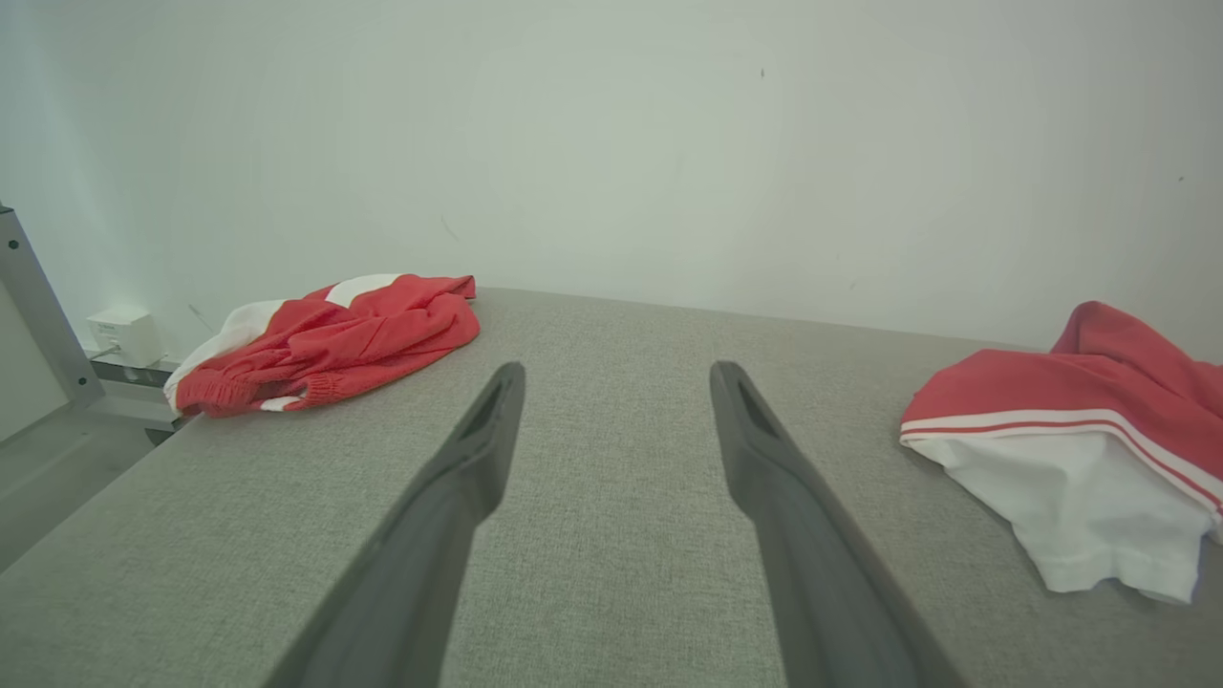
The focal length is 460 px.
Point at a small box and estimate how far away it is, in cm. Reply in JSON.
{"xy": [118, 333], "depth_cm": 70.5}
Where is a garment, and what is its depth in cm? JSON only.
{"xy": [1071, 450], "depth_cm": 22.6}
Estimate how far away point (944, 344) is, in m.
0.461
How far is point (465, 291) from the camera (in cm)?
45.0
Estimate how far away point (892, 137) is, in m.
0.552
